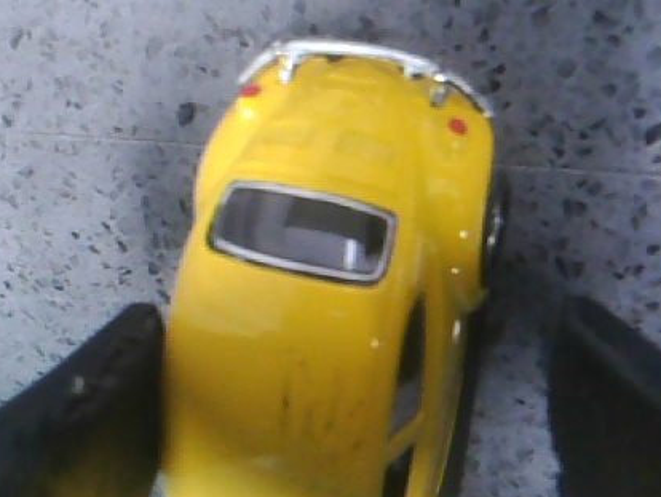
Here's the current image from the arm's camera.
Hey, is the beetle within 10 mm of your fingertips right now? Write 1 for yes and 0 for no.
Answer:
0
